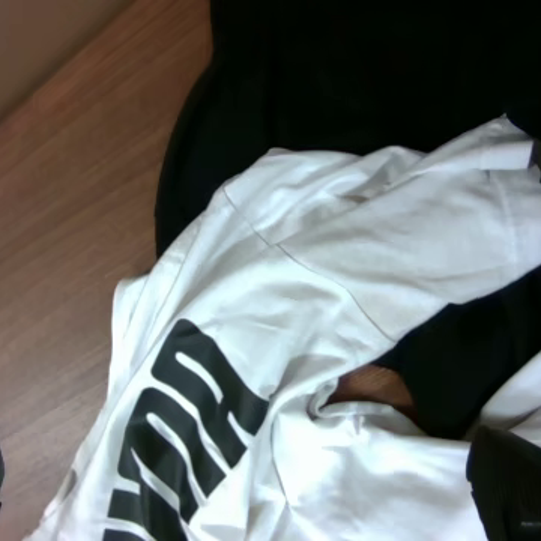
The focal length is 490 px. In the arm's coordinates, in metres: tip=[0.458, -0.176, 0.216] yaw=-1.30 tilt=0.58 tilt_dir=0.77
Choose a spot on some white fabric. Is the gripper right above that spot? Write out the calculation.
White fabric: pixel (341, 241)
Spot straight below the gripper: (344, 355)
Error right in the picture ≈ -0.001 m
Error up in the picture ≈ 0.064 m
Picture right, in the arm's axes = (cos(yaw), sin(yaw)) = (cos(-1.30), sin(-1.30)) = (0.267, -0.964)
Picture up, in the arm's axes = (-sin(yaw), cos(yaw)) = (0.964, 0.267)
Move = error right × picture right + error up × picture up = -0.001 × (0.267, -0.964) + 0.064 × (0.964, 0.267) = (0.061, 0.018) m
New position = tip + move = (0.458, -0.176) + (0.061, 0.018) = (0.519, -0.158) m
Distance to move = √(0.061² + 0.018²) = 0.064 m
Lined up (within 0.02 m)? 0.064 ≥ 0.02, so no
